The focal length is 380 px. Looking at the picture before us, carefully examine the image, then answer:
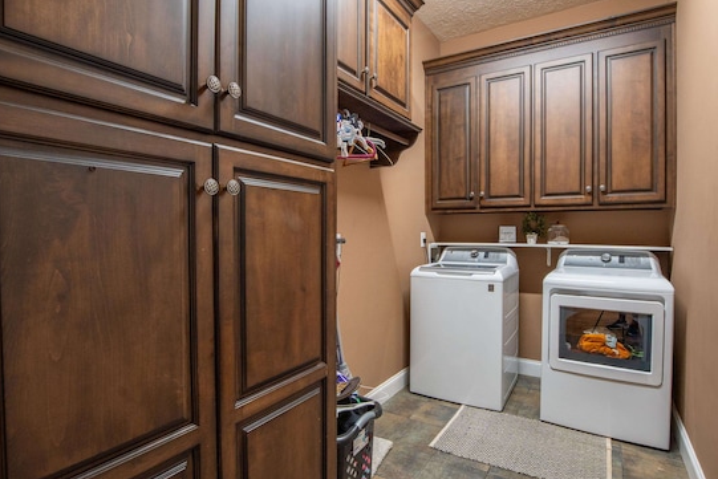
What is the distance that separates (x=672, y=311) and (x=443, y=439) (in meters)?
1.46

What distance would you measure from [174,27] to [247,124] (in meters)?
0.23

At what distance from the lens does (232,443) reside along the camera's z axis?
890 mm

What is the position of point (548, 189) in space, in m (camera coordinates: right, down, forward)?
(1.35, -0.36, 2.62)

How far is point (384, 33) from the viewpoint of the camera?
2.11m

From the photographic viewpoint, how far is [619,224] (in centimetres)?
271

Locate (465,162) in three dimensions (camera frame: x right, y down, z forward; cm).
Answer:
(83, -60, 292)

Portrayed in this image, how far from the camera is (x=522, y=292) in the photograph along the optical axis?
3.09 meters

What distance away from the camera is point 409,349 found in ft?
9.97

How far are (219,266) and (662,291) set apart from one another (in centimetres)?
232

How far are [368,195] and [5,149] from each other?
201 centimetres

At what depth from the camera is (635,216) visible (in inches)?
104

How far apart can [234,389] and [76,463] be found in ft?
0.97

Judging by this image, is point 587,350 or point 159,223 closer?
point 159,223

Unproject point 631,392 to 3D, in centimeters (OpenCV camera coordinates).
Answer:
(155, 87, 211)

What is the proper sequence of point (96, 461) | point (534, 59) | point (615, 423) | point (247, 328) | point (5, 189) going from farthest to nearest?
point (534, 59), point (615, 423), point (247, 328), point (96, 461), point (5, 189)

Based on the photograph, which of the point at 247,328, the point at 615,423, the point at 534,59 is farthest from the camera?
the point at 534,59

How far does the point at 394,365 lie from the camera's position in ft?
9.34

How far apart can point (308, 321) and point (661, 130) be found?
97.6 inches

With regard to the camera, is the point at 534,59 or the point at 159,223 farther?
the point at 534,59

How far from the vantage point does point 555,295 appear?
2322mm

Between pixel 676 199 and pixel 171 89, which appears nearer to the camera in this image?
pixel 171 89

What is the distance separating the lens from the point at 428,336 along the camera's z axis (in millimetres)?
2738
